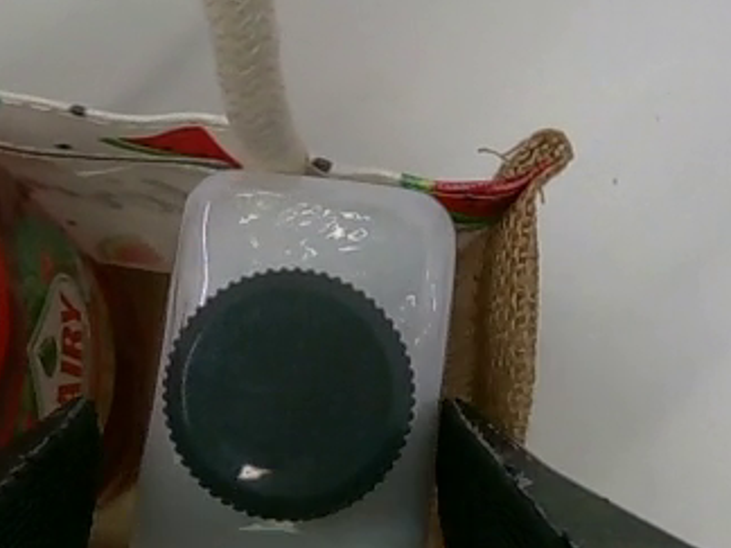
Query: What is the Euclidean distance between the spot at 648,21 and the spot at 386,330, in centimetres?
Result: 25.0
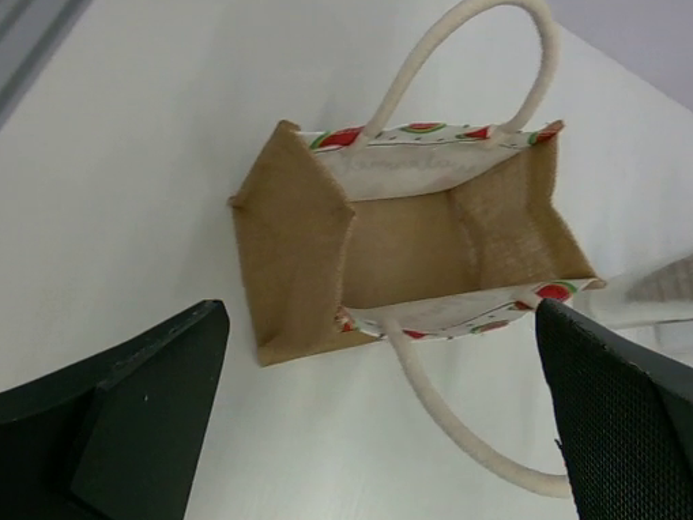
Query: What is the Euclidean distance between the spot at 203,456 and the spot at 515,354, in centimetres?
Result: 29.2
